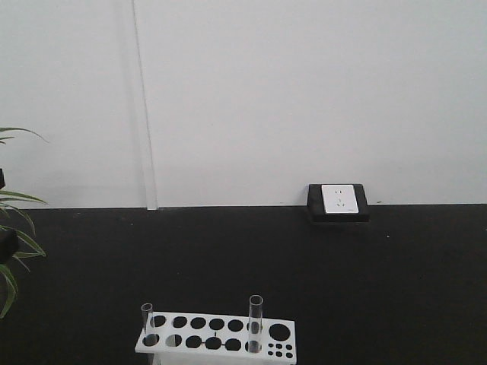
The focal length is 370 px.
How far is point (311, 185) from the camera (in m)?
1.025
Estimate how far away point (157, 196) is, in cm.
103.3
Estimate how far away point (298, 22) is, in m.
0.859
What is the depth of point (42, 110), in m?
0.934
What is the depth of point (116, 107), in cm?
94.2
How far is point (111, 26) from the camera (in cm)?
86.1
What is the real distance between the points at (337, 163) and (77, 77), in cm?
69.2
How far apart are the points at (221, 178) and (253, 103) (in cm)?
22.4
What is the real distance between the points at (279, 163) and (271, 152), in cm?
3.8
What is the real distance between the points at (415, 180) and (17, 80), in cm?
105.5
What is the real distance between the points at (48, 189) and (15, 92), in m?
0.268
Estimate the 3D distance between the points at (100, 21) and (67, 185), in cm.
44.6
